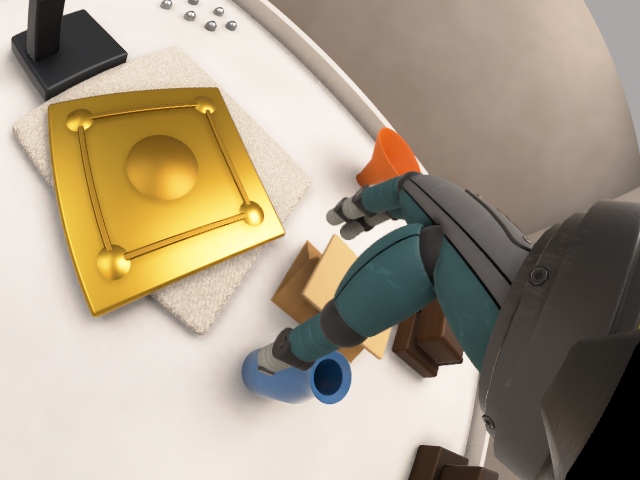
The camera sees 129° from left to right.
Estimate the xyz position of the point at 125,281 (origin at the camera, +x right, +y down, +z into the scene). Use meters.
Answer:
(-0.157, 0.034, 0.191)

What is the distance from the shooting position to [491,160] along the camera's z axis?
178.3 cm

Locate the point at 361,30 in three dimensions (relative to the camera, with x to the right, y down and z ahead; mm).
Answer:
(277, -1400, 1527)

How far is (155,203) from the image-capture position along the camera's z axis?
228 millimetres

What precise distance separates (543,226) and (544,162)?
2.002ft

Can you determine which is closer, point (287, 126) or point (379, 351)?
point (379, 351)

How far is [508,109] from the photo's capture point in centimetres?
148.3

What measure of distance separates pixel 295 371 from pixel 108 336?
161 mm

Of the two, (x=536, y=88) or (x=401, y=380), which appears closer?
(x=401, y=380)

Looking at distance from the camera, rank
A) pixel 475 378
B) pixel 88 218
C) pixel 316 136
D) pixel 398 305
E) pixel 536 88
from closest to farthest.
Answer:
pixel 398 305
pixel 88 218
pixel 316 136
pixel 475 378
pixel 536 88

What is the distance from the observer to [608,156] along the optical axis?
125.4 centimetres

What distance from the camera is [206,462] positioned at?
191mm

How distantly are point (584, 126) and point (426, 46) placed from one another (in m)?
1.256

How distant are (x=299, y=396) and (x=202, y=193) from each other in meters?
0.207

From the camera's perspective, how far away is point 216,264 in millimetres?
255

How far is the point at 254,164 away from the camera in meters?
0.333

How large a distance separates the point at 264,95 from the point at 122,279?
35.0 centimetres

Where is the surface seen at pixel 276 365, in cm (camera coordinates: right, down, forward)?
(-1.8, 5.3, 11.1)

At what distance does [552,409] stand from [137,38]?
19.56 inches

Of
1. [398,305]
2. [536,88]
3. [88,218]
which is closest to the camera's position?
[398,305]

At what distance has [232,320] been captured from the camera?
0.872ft

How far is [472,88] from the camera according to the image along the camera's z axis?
150.9cm
